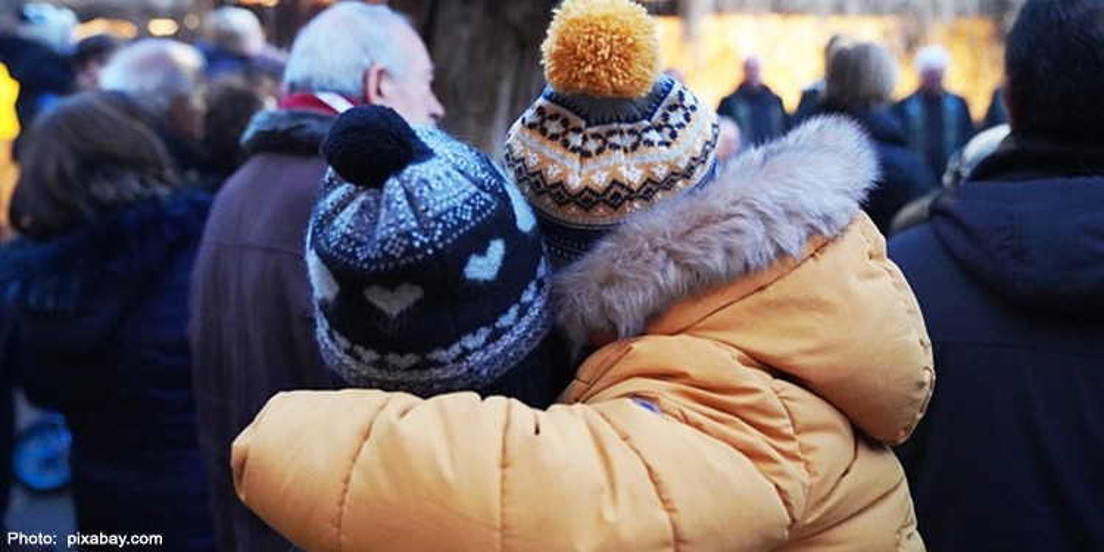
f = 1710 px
What's the camera's distance to the point at x=383, y=404? -> 1.45m
what is distance of the point at x=1101, y=62 to the camera -> 1.79m
For this image, determine the depth of the blue knit beanie located at x=427, y=265. -> 1.44m
Tell me how far into the scene the gray fur collar located at x=719, y=228 sits, measured from the camera. -> 1.49m
What's the distance from my viewpoint to the point at x=423, y=248? -> 1.44m
Now find how far the point at x=383, y=404 is from the gray fur collar located at x=719, y=228. -> 0.33m
distance camera the dark blue pom pom located at x=371, y=146 -> 1.44m
